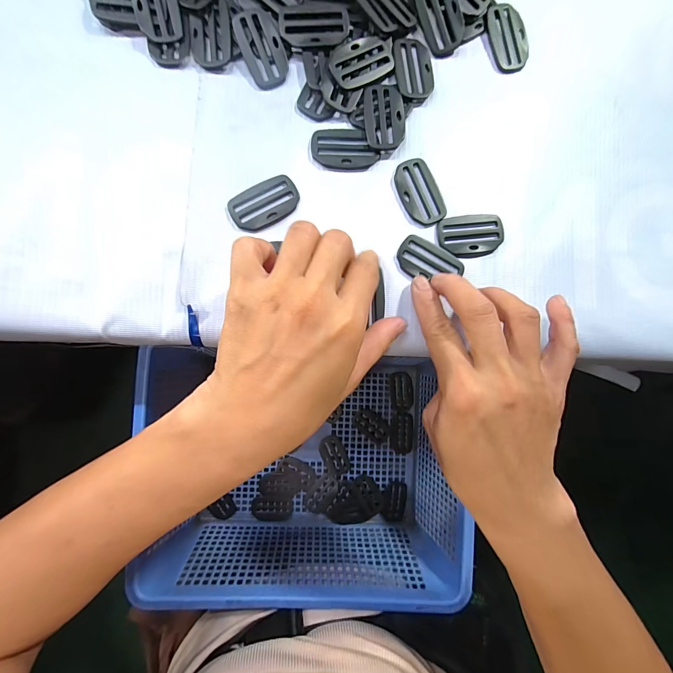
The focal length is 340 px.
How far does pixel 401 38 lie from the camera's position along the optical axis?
236 millimetres

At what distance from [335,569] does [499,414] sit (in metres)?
0.26

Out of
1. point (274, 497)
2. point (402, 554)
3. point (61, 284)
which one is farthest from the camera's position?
point (274, 497)

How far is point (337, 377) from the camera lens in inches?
6.46

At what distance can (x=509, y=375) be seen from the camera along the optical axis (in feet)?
0.57

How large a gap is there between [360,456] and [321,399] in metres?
0.26

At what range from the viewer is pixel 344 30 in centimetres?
22.6

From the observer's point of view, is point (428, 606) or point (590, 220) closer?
point (590, 220)

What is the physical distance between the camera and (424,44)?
0.24 meters

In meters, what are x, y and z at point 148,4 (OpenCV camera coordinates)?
(-0.122, -0.216, 0.218)

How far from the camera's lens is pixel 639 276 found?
242mm

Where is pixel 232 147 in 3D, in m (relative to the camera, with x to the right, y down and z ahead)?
(-0.069, -0.126, 0.224)

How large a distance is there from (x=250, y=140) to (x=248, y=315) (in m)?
0.14

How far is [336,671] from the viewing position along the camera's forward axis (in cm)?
23.4

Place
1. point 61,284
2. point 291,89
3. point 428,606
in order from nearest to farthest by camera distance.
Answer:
1. point 61,284
2. point 291,89
3. point 428,606

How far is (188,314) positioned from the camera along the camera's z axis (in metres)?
0.21

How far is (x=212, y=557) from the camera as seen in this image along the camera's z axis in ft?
1.09

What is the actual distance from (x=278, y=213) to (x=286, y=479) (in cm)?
30.2

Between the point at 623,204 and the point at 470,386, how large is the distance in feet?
0.65

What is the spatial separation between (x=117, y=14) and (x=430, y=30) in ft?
0.70

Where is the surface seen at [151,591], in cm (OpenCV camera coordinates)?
(-16.1, 22.1, 29.1)

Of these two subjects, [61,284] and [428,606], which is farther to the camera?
[428,606]

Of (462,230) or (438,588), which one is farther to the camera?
(438,588)
